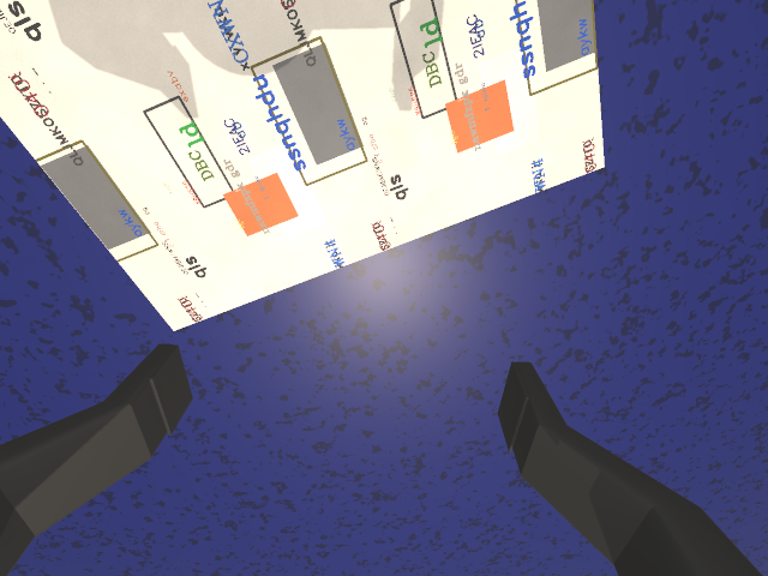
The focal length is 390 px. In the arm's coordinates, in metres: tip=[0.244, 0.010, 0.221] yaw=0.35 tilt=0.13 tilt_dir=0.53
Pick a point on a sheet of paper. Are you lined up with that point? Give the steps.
Sheet of paper: at (293, 127)
Spot straight below the gripper: (340, 224)
Gap right in the picture ~ -0.025 m
Gap up in the picture ~ 0.054 m
Picture right, in the arm's axes = (cos(yaw), sin(yaw)) = (cos(0.35), sin(0.35)) = (0.939, 0.343)
Picture up, in the arm's axes = (-sin(yaw), cos(yaw)) = (-0.343, 0.939)
Move = gap right * picture right + gap up * picture up = -0.025 * (0.939, 0.343) + 0.054 * (-0.343, 0.939) = (-0.042, 0.042) m
Target = tip + move = (0.244, 0.010) + (-0.042, 0.042) = (0.202, 0.052) m
Distance to move = sqrt((-0.042)**2 + 0.042**2) = 0.059 m
Lined up (within 0.02 m)? 0.059 >= 0.02, so no
